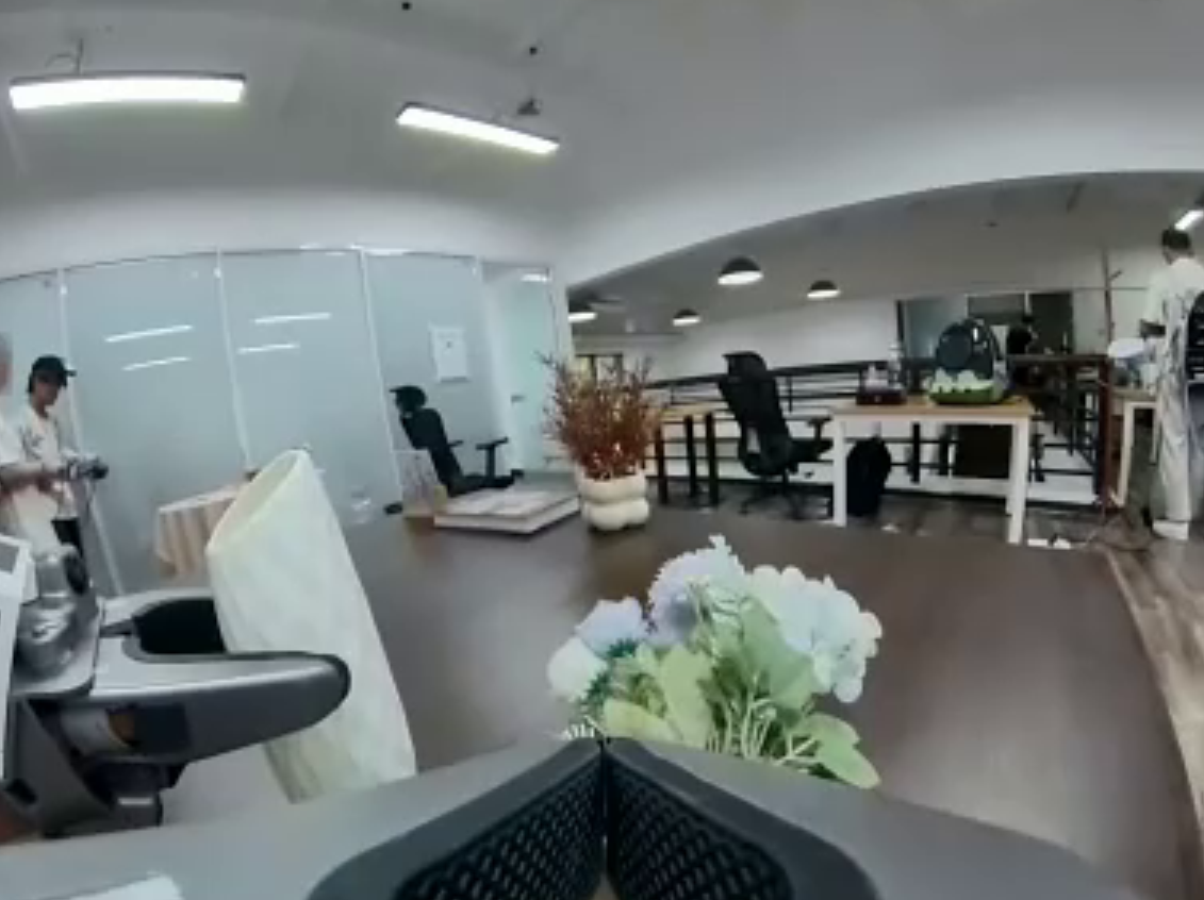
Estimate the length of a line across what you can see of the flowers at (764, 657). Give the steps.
Physical size ≈ 15.8 cm
Opposite edges: (580, 624), (866, 676)
Size in the image = √((866 - 580)² + (676 - 624)²) = 291 px
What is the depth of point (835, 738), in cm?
21.4
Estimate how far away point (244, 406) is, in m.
2.742
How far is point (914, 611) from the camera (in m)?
0.380
